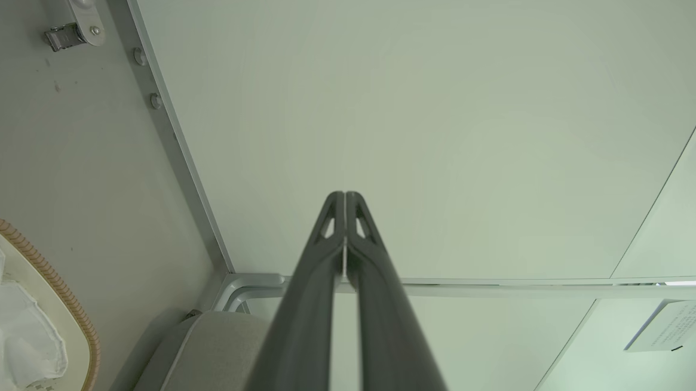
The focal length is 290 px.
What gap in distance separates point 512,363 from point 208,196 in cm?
119.7

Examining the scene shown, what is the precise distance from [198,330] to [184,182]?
0.384m

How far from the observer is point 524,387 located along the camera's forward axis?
3.875 ft

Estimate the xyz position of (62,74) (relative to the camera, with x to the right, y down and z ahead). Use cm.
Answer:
(-48.3, -20.4, 44.2)

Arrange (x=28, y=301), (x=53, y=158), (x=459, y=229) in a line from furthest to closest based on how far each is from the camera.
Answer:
1. (x=459, y=229)
2. (x=53, y=158)
3. (x=28, y=301)

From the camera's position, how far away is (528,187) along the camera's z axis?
67.3 centimetres

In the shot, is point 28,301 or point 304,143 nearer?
point 28,301

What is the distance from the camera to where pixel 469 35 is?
0.508m

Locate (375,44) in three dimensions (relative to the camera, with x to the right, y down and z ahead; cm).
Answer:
(5.2, -28.2, 53.0)

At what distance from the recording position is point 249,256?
2.851 feet

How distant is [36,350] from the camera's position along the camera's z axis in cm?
32.6

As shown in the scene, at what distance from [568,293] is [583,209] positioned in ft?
1.009

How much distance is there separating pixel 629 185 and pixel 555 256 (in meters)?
0.249

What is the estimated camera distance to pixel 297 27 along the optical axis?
20.49 inches

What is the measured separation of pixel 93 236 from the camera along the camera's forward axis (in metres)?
0.511

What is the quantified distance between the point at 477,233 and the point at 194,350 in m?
0.726

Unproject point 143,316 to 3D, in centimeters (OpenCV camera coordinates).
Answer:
(-46.2, 27.4, 63.3)

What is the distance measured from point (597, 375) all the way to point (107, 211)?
64.75 inches

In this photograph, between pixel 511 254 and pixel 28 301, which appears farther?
pixel 511 254

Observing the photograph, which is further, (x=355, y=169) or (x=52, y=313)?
(x=355, y=169)

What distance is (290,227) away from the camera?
2.610ft

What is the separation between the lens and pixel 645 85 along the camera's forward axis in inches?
20.55

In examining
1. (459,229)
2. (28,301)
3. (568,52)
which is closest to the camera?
(28,301)
